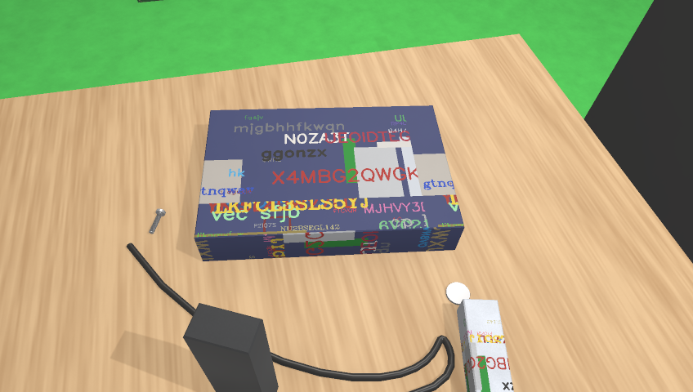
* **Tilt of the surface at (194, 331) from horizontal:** 0°
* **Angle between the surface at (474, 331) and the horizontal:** 0°
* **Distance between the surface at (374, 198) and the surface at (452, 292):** 0.093 metres
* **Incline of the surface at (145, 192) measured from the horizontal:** 0°
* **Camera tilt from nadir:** 37°
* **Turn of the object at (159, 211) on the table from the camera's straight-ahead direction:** 6°
